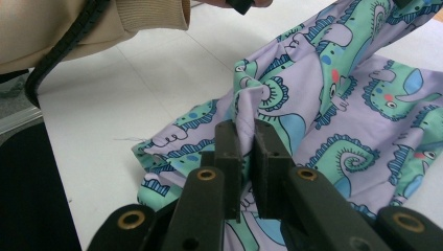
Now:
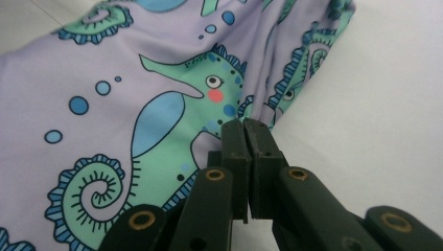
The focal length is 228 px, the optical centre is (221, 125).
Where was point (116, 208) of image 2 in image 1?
hidden
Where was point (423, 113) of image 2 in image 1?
out of view
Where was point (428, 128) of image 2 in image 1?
out of view
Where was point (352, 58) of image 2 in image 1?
out of view
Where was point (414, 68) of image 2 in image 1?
out of view
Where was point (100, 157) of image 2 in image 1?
hidden
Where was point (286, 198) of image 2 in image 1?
on the gripper
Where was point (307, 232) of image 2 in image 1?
on the gripper
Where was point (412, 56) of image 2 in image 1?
out of view
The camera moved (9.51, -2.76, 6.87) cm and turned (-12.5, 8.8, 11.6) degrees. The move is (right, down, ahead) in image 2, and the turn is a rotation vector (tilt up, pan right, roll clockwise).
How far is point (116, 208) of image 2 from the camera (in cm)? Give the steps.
Same point in image 1: hidden, so can't triangulate
Depth ≈ 9.1 cm
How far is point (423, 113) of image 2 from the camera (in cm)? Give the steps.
Same point in image 1: out of view, so can't triangulate
Depth ≈ 14.3 cm
